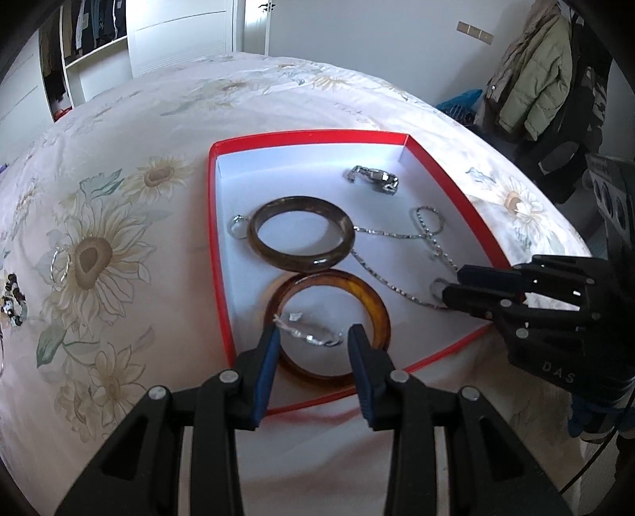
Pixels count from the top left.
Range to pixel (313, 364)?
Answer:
Estimated at 0.134 meters.
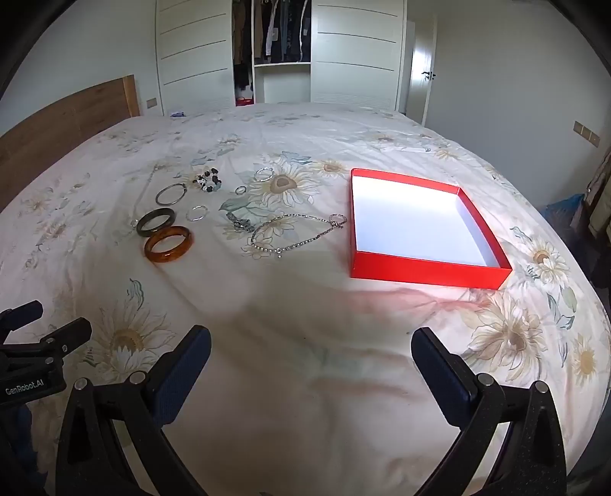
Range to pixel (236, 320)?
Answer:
Estimated at 0.217 meters.
